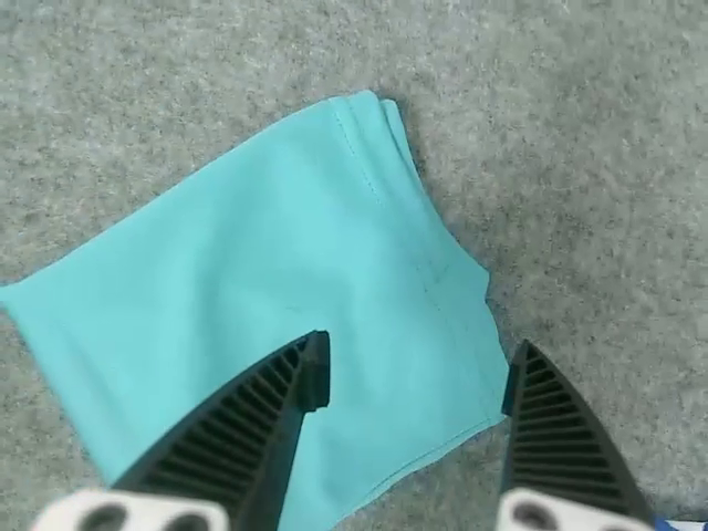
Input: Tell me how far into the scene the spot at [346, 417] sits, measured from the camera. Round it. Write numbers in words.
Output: twenty-one centimetres
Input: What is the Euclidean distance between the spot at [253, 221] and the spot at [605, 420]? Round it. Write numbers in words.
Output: eighteen centimetres
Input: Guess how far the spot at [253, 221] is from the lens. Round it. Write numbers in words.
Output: twenty-two centimetres
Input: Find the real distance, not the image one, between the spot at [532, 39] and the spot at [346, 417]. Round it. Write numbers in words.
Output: nineteen centimetres
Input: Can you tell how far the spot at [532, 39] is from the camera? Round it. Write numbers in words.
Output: twenty-three centimetres
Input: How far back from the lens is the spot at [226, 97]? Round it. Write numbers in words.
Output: twenty-two centimetres
